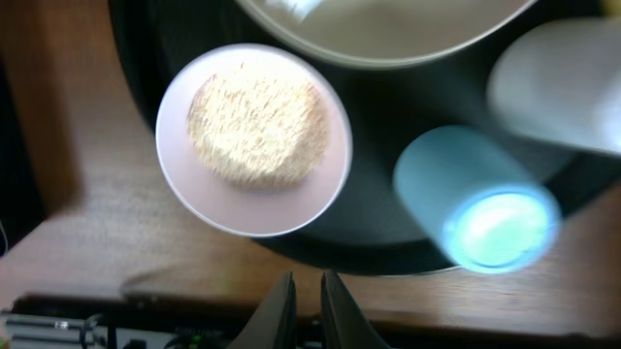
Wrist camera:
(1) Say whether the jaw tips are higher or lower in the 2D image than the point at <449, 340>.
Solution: higher
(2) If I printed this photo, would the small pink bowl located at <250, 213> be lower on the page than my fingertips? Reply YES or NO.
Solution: NO
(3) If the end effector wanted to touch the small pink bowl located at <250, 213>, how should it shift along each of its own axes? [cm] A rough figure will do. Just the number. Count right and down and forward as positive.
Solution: -4, 5, 12
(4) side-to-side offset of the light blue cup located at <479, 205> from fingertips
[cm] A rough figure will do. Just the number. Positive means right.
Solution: 9
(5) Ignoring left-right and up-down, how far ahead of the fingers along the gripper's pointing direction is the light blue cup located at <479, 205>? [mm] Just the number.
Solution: 65
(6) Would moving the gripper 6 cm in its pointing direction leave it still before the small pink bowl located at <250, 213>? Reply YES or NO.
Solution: YES
